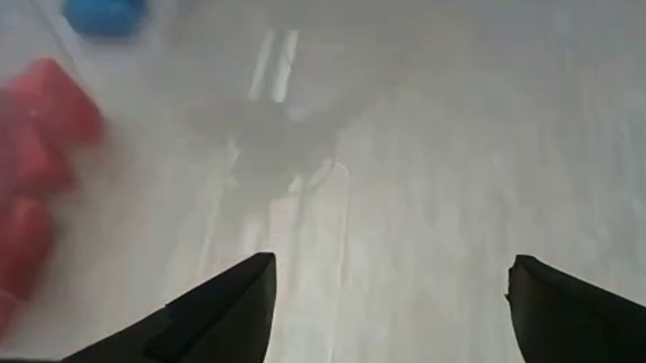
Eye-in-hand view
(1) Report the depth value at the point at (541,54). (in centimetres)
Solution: 40.3 cm
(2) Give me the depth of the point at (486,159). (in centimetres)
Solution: 35.2 cm
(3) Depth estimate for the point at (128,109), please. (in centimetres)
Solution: 40.2 cm
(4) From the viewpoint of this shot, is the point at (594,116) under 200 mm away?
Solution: No
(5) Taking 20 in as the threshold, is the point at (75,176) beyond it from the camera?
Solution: No
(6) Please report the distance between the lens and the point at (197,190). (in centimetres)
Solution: 35.4 cm
